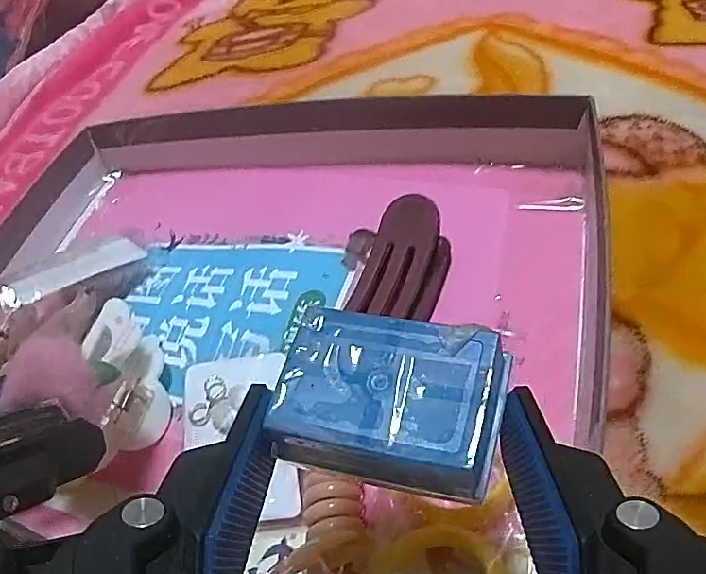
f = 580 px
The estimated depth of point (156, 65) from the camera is 46 cm.
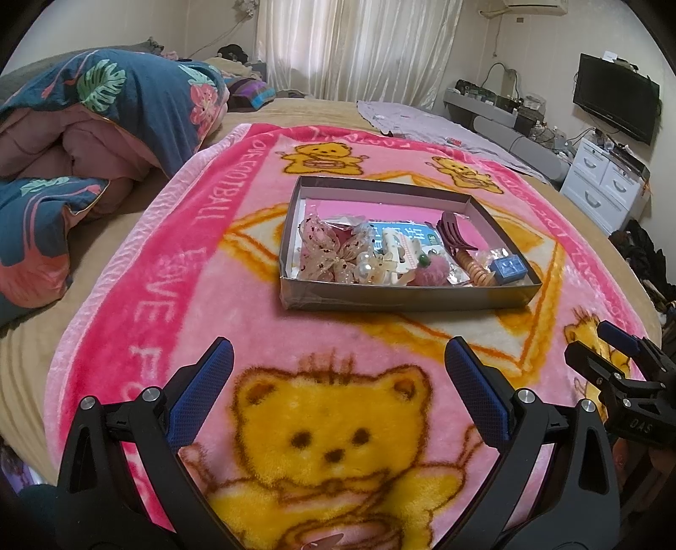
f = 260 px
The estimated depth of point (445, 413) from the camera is 17 cm.
